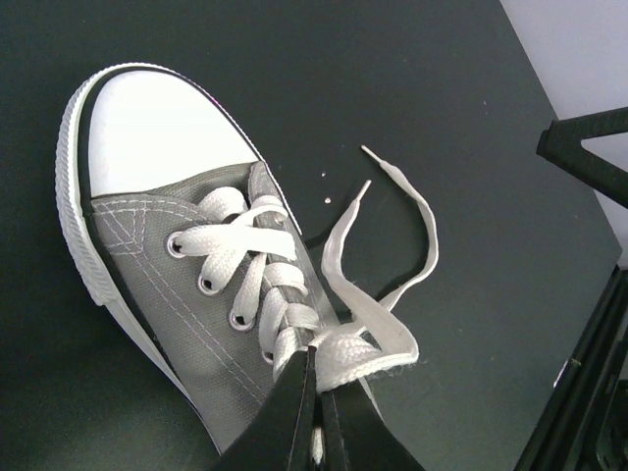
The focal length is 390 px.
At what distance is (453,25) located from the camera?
43.6 cm

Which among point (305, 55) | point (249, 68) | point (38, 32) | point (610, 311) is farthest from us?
point (610, 311)

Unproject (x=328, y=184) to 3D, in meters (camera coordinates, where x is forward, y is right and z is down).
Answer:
(0.241, 0.008, -0.033)

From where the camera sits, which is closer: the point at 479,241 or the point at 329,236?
the point at 329,236

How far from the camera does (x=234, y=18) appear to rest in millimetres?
236

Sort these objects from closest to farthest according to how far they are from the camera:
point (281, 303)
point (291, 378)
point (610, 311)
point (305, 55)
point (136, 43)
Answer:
point (291, 378), point (281, 303), point (136, 43), point (305, 55), point (610, 311)

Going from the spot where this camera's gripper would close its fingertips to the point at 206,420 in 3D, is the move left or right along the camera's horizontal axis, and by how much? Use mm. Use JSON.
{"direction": "left", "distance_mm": 36}

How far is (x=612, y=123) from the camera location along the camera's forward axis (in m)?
0.171

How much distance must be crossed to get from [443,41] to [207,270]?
0.394m

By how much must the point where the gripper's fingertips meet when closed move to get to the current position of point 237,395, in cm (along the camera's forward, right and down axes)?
(2.4, -2.5, 1.6)

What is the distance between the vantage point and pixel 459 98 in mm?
388

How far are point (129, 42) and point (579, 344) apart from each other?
46.0 cm

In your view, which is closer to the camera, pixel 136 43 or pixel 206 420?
pixel 206 420

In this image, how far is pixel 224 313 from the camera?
0.409 ft

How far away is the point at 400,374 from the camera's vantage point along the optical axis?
0.757ft

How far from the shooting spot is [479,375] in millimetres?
275

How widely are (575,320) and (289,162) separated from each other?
0.357m

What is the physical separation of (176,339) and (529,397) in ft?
0.978

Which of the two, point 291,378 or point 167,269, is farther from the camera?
point 167,269

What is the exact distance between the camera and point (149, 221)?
12.8 centimetres

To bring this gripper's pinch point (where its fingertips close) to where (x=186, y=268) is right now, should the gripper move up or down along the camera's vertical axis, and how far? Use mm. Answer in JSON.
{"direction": "up", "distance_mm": 23}

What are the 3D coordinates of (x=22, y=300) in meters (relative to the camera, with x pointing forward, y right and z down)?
(0.135, -0.104, 0.022)

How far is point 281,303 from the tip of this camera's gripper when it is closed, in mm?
32

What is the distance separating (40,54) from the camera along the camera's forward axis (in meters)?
0.163

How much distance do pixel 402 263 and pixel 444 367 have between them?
7.4 cm

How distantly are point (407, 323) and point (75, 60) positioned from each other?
22.8 cm

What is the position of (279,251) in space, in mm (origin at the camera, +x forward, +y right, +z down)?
(135, -13, 5)
